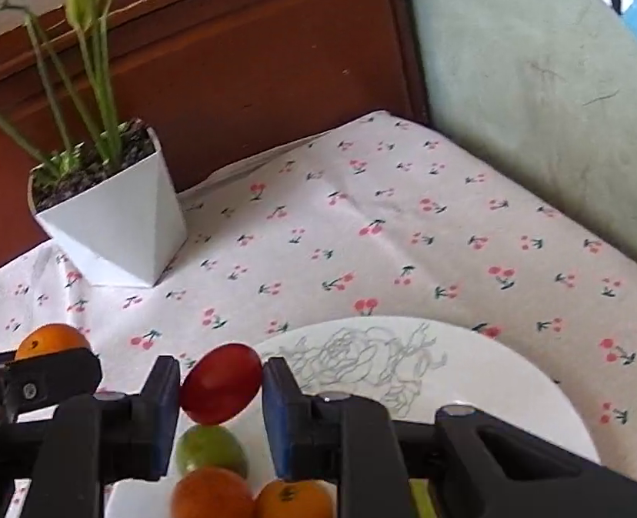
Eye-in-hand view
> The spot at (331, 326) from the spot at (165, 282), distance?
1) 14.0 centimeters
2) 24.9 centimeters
1)
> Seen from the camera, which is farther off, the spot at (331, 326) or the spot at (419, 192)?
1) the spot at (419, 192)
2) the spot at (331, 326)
1)
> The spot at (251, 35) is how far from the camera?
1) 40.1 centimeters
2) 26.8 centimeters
1)
